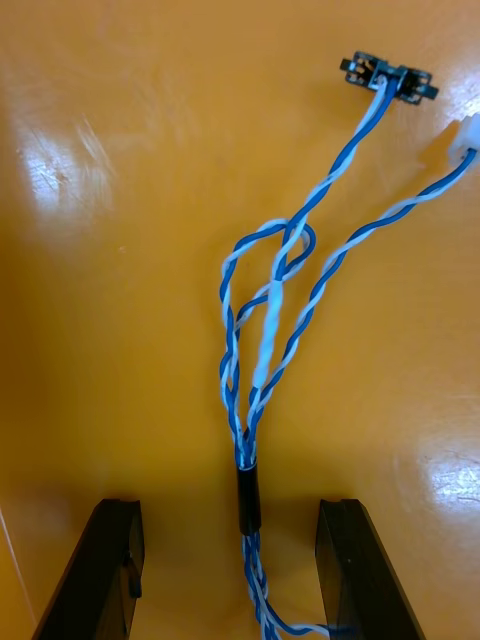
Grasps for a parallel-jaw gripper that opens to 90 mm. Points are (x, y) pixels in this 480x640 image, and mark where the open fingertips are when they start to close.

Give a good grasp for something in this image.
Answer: [[247, 156], [372, 240]]

